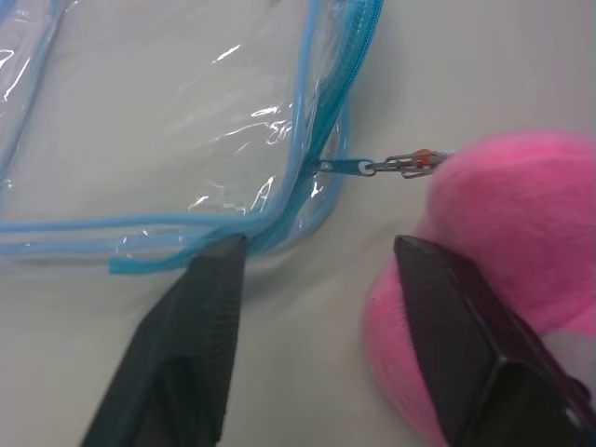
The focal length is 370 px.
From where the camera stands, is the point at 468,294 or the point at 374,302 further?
the point at 374,302

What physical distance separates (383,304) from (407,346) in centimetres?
1.2

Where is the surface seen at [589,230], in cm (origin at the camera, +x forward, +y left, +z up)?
(6.5, -5.3, -0.1)

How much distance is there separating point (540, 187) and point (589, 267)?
0.80 inches

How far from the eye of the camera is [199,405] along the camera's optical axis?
0.065 metres

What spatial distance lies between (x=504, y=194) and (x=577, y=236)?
0.049 feet

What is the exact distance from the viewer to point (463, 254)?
3.16 inches

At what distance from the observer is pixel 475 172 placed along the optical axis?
0.233 ft

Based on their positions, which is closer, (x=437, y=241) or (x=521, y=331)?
(x=521, y=331)

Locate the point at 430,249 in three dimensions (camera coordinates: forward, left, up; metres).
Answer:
(0.081, -0.029, -0.005)

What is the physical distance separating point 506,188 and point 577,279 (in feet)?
0.079

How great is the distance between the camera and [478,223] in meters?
0.075

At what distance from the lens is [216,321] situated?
0.067 m

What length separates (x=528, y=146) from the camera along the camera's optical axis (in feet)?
0.225

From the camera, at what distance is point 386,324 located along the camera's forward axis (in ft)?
0.315

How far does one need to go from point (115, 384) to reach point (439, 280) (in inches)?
2.45

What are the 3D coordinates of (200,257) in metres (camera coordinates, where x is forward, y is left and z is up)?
(0.080, 0.021, -0.007)

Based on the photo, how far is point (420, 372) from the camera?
8.0 cm

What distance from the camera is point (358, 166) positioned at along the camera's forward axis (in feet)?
0.398

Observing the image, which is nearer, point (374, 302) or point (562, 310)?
point (562, 310)
